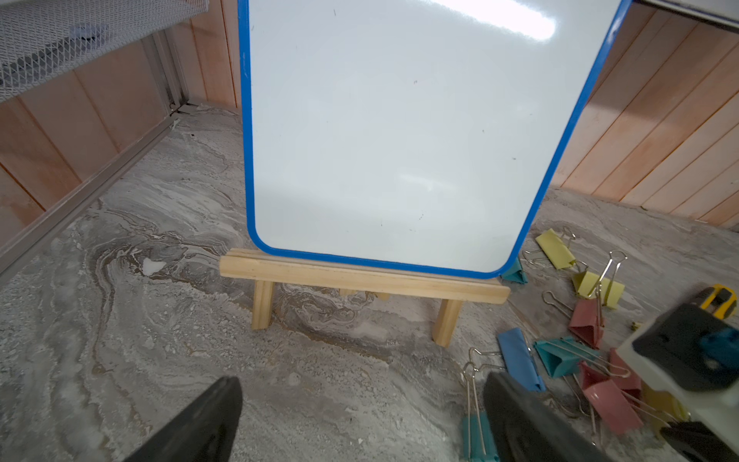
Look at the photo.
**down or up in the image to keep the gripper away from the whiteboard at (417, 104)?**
down

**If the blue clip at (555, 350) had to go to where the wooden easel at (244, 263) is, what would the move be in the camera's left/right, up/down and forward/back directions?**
left 28.4 cm, up 9.3 cm and back 8.6 cm

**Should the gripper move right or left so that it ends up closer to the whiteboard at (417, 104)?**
right

